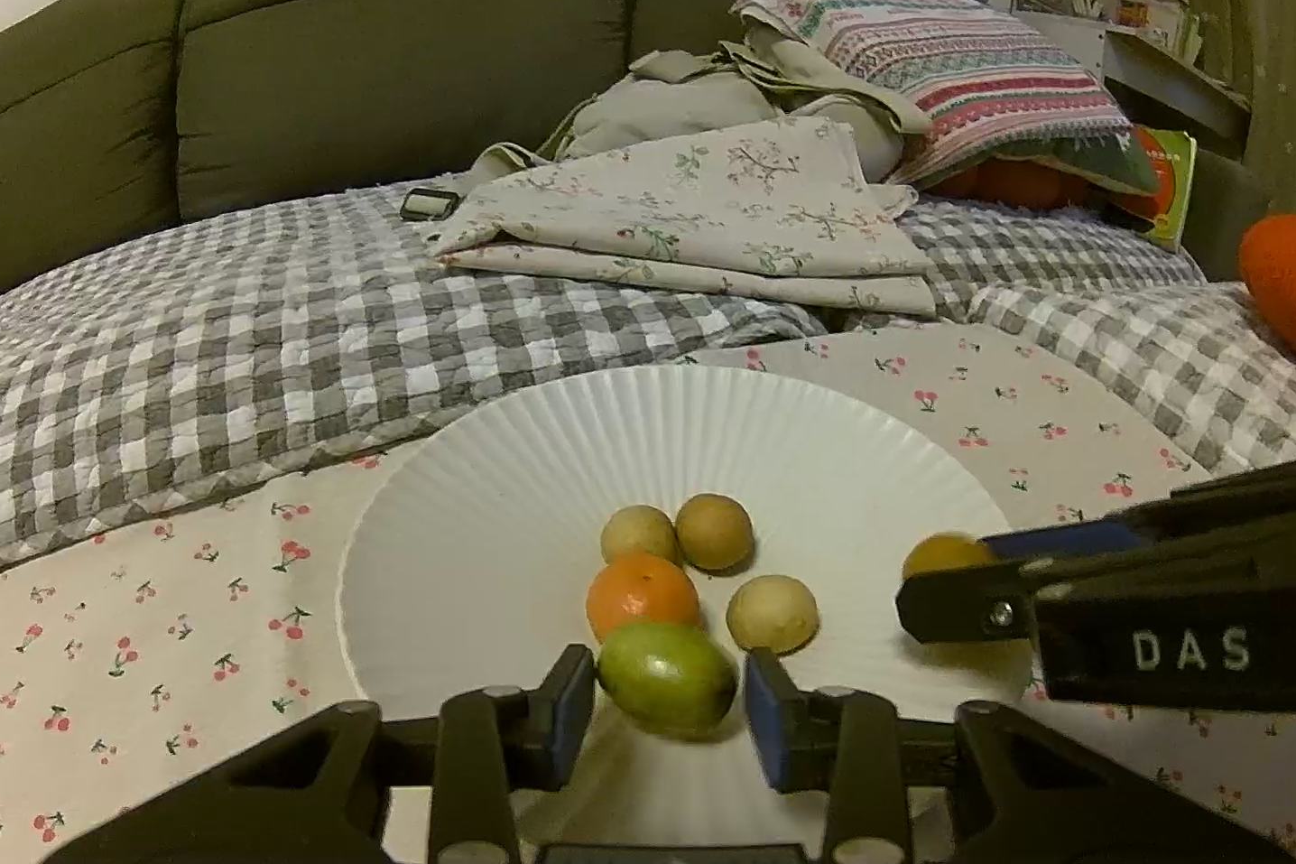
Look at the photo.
Since the olive-yellow fruit seen at (x=716, y=534) won't move, the cherry-print cloth seen at (x=124, y=660) must go to the right in the image to meet it.
direction to move the cherry-print cloth seen at (x=124, y=660) to reach the green fruit seen at (x=666, y=676), left or right: right
Which way the white fluted plate seen at (x=470, y=562) moves to reach the cherry-print cloth seen at (x=124, y=660), left or right in the image: left.
The green fruit seen at (x=666, y=676) is the target; the vertical direction the olive-yellow fruit seen at (x=716, y=534) needs to travel in the image is down.
